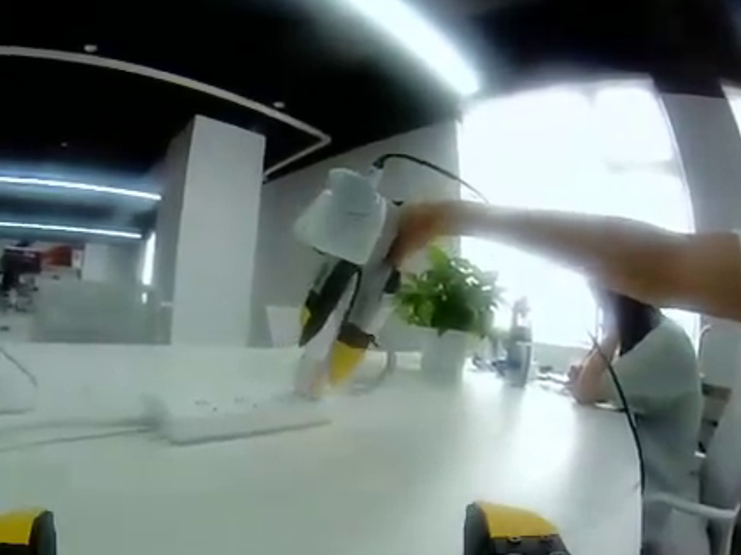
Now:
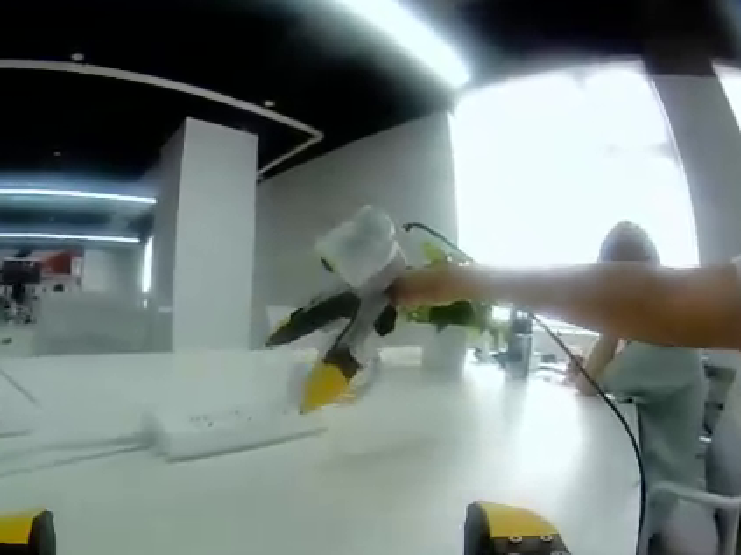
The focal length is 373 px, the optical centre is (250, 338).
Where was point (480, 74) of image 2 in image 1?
[489, 84]
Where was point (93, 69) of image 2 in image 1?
[105, 61]
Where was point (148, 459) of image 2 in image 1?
[149, 442]
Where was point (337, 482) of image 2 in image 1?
[341, 471]
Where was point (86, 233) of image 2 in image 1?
[89, 226]
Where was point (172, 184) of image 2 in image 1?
[177, 181]
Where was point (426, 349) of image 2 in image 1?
[426, 354]
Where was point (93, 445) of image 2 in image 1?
[94, 426]
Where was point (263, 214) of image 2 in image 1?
[267, 216]
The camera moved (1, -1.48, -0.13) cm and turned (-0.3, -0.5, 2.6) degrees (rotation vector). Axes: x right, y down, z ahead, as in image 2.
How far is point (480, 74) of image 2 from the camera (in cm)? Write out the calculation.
In image 1: (489, 84)
Lens distortion: too large to triangulate
Depth by eye ≈ 161.1 cm
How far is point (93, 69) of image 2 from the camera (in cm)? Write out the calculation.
In image 1: (105, 61)
Lens distortion: too large to triangulate
Depth by eye ≈ 213.5 cm
